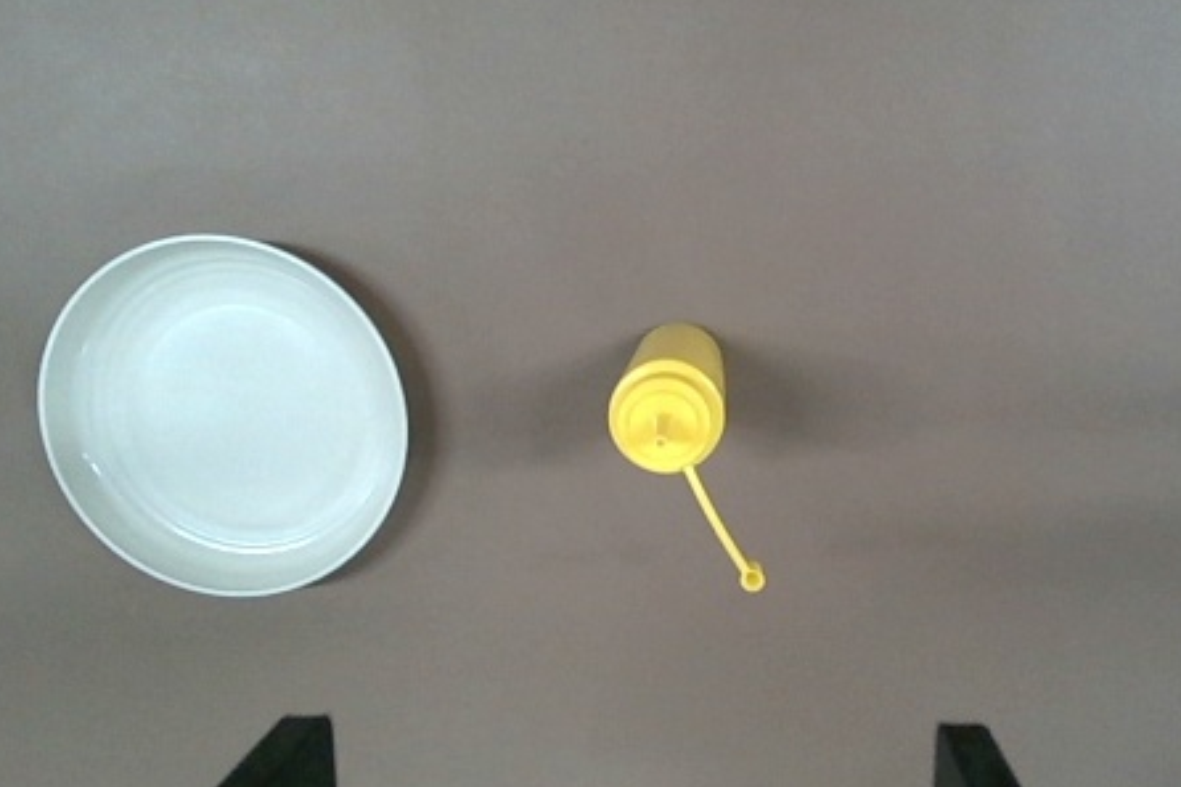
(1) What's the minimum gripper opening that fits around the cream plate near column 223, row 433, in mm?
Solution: ~198 millimeters
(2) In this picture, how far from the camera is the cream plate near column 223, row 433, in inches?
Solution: ~22.2 inches
